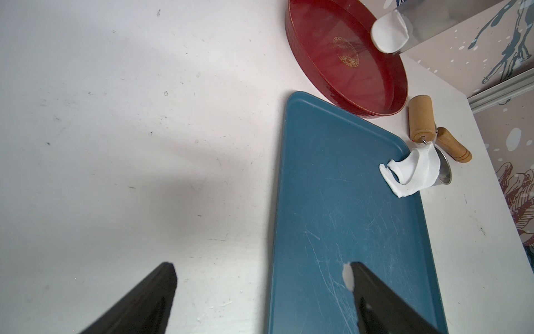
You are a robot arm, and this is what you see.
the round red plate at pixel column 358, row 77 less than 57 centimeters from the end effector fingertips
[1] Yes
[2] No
[1]
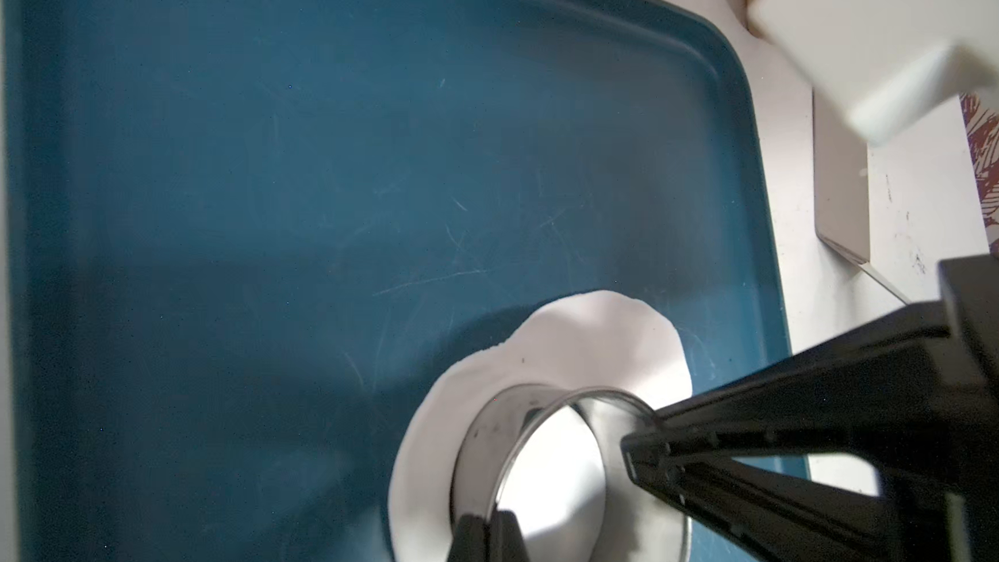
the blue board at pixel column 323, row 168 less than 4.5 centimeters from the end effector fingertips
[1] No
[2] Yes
[1]
